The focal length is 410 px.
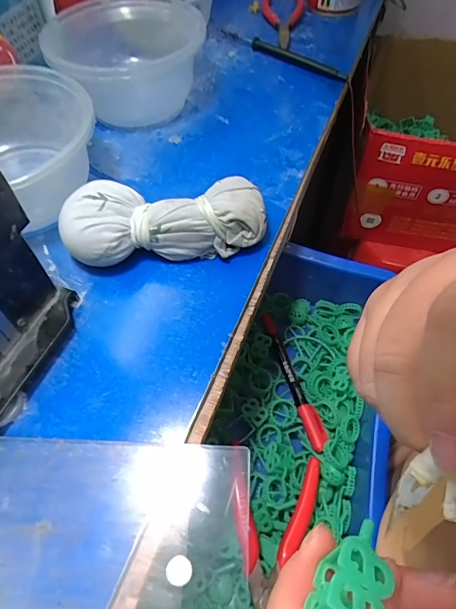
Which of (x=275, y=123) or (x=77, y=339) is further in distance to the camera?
(x=275, y=123)

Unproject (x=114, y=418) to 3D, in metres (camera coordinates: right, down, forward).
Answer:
(-0.064, 0.065, 0.231)

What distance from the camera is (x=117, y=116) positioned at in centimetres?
40.5

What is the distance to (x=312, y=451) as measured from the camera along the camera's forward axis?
0.35m

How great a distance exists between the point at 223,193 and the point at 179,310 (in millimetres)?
82

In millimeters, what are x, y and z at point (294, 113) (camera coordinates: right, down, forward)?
(62, -179, 383)

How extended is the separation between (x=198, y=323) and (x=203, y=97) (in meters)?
0.26

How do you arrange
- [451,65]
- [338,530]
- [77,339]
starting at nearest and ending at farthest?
[77,339] → [338,530] → [451,65]

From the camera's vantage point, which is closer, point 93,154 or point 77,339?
point 77,339

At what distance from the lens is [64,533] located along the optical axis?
19.7 cm

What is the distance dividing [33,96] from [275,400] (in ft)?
1.06

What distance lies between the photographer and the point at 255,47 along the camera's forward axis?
0.44m

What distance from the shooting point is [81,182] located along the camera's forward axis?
12.26 inches

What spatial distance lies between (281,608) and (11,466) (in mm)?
155

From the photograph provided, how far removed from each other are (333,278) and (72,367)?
248 millimetres

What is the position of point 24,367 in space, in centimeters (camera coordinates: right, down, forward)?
(-11.6, 3.6, 23.2)

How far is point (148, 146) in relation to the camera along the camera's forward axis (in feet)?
1.18

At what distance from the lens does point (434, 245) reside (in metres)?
0.62

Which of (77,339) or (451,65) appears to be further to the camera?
(451,65)

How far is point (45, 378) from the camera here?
0.24 m

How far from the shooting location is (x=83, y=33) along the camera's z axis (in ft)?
1.22

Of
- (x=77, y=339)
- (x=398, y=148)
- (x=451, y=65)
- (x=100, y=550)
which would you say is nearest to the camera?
(x=100, y=550)
